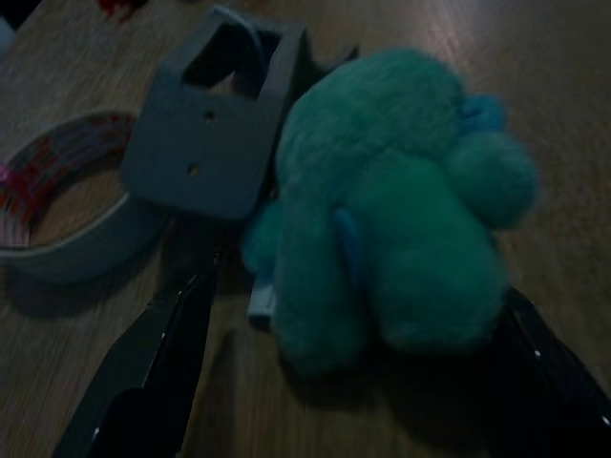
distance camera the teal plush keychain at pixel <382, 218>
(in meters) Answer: About 0.078 meters from the camera.
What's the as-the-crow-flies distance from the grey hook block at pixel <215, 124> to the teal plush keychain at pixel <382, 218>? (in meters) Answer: Just about 0.064 meters.
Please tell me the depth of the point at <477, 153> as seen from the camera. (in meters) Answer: Somewhere near 0.087 meters.
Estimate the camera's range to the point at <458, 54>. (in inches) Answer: Around 7.1 inches.
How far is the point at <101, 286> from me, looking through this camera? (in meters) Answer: Roughly 0.146 meters.
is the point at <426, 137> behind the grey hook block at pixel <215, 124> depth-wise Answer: No
